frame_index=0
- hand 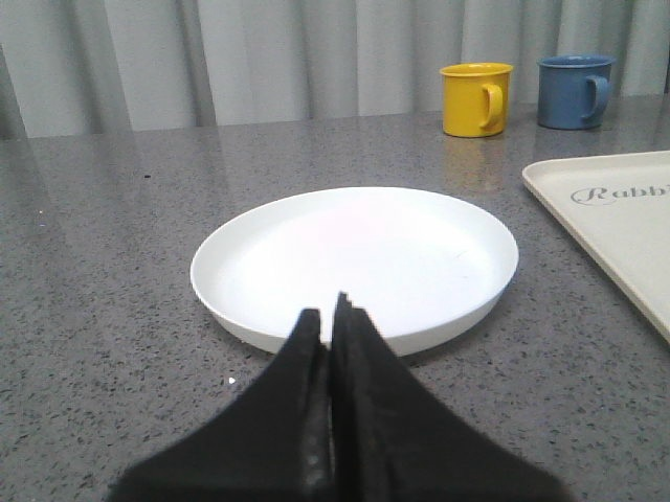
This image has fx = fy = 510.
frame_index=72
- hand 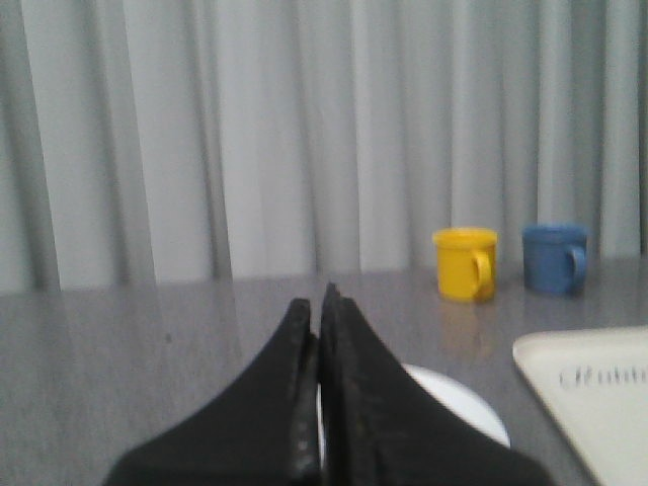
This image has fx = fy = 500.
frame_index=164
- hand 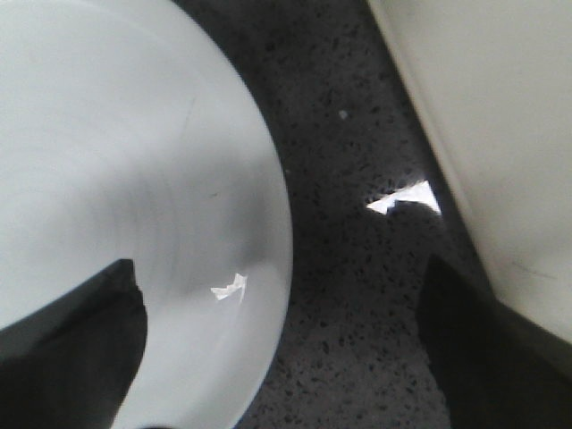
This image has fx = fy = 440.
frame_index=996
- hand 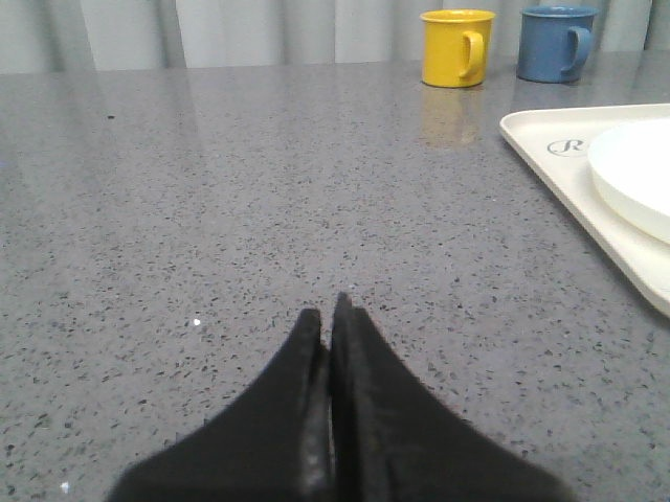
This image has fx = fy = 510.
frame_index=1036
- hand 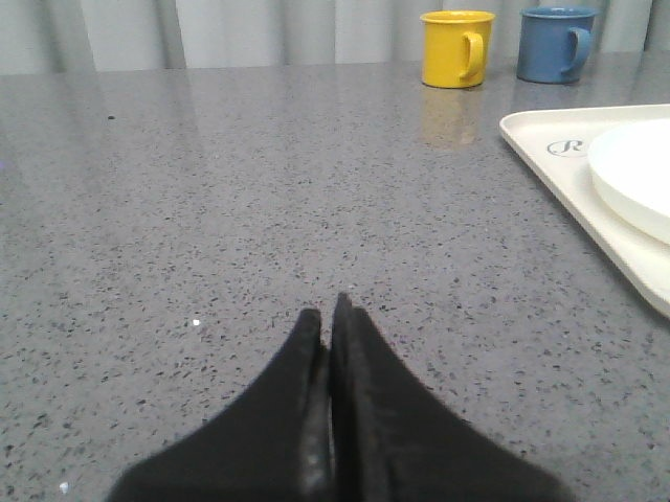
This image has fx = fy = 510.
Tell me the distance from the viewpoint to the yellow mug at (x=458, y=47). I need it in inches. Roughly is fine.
21 inches, roughly.
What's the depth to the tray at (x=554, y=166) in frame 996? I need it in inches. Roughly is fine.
It's about 14 inches away.
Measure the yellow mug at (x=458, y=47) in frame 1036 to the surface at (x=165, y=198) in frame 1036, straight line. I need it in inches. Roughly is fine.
Roughly 14 inches in a straight line.
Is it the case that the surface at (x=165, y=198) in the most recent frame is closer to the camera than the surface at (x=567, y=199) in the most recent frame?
No.
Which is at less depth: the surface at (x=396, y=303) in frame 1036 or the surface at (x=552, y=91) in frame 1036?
The surface at (x=396, y=303) in frame 1036 sits closer.
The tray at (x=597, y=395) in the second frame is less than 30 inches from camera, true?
Yes.
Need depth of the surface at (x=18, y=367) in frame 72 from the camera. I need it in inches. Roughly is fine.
Around 20 inches.
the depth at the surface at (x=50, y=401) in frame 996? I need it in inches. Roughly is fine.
Maybe 7 inches.
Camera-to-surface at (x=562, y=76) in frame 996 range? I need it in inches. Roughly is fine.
The camera is 22 inches from the surface at (x=562, y=76) in frame 996.
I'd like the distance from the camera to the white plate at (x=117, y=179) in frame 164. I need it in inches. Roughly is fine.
About 6 inches from the camera.
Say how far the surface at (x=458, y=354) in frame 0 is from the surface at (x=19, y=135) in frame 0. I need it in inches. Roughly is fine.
About 30 inches, straight-line.
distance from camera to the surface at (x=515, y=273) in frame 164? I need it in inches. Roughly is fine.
Depth: 5 inches.
